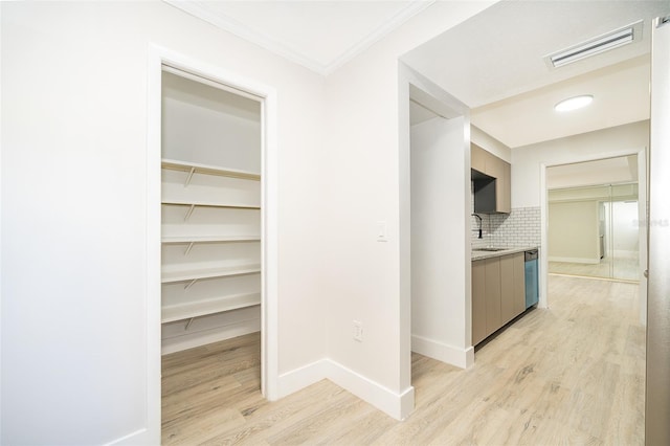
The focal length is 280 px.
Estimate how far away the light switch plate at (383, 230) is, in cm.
188.5
